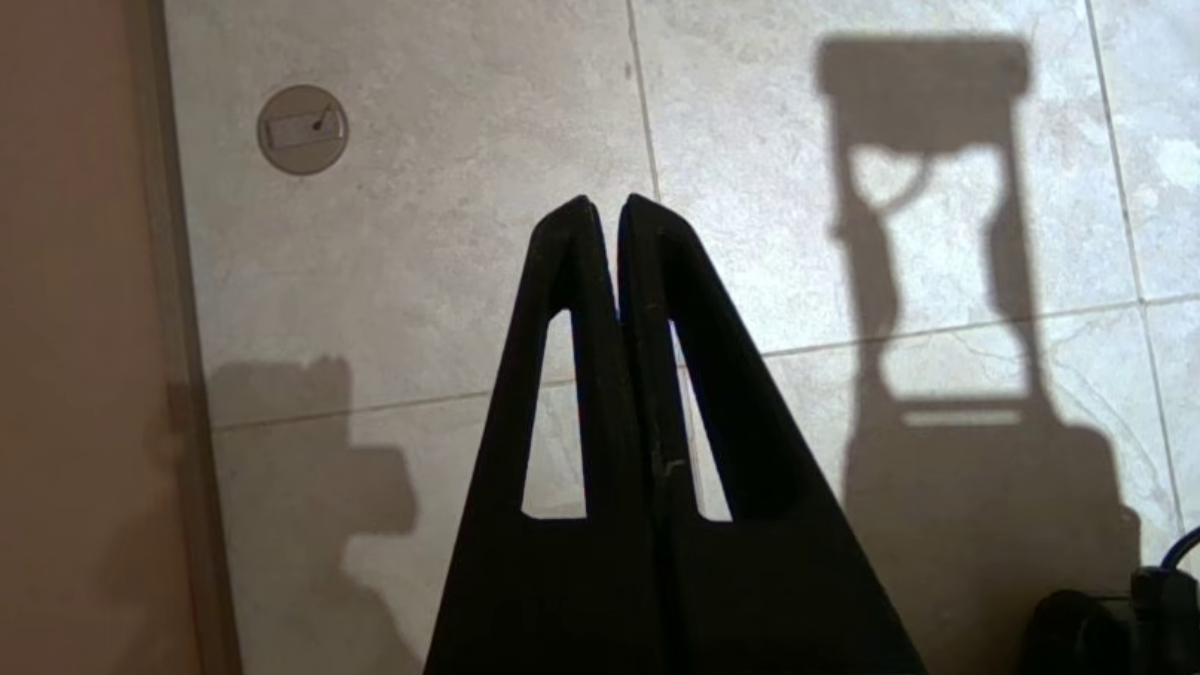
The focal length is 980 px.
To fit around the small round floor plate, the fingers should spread 57 mm.
